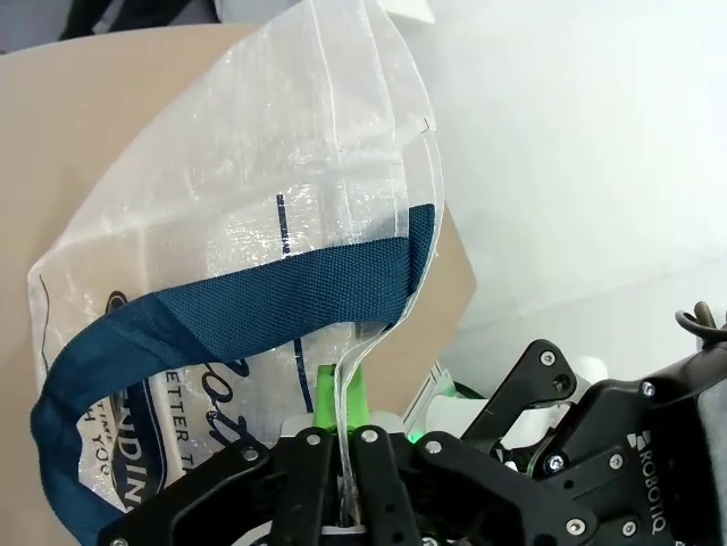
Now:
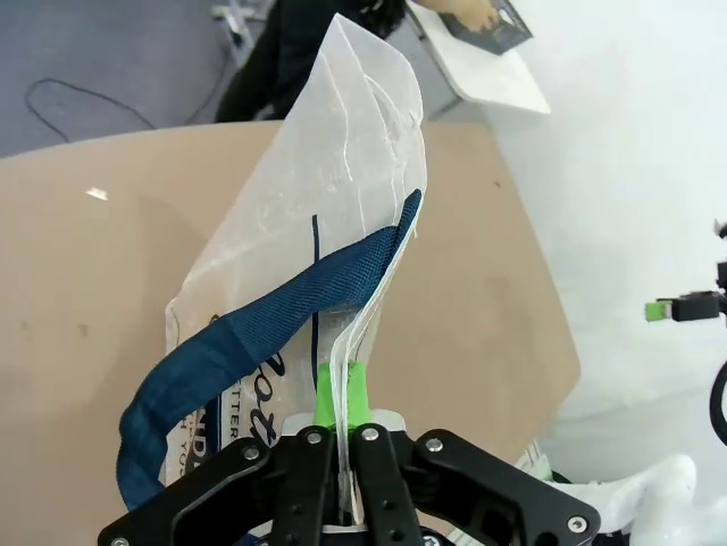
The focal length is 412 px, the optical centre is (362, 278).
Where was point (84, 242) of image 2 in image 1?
out of view
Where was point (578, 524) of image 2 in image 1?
on the gripper
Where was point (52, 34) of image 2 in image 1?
out of view
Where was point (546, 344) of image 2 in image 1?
[444, 256]
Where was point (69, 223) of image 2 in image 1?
out of view
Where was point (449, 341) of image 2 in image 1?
hidden
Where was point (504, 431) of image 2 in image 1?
[412, 354]
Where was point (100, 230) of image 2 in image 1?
out of view
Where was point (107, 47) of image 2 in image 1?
out of view
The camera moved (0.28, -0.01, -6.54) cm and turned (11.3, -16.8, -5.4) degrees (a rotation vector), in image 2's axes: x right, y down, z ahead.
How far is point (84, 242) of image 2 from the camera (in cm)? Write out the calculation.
In image 1: out of view, so can't triangulate
Estimated depth ≈ 32.8 cm
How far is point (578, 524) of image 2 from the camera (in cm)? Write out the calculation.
In image 1: it moves with the camera, so can't triangulate
Estimated depth ≈ 6.7 cm
